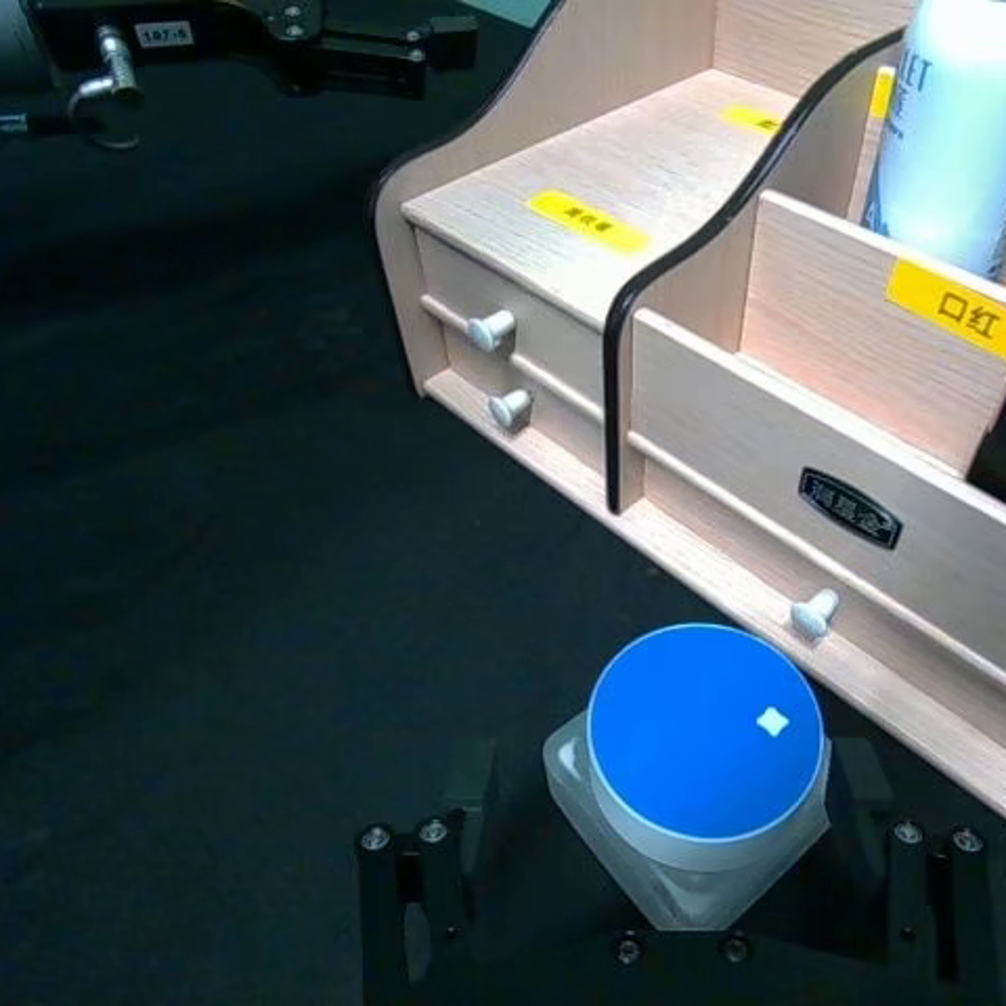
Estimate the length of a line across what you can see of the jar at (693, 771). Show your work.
Physical size ≈ 6.9 cm
Opposite edges: (597, 860), (799, 673)
Size in pixels = √((799 - 597)² + (860 - 673)²) = 275 px
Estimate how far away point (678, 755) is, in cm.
18.2
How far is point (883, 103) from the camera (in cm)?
26.9
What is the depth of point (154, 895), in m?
0.214
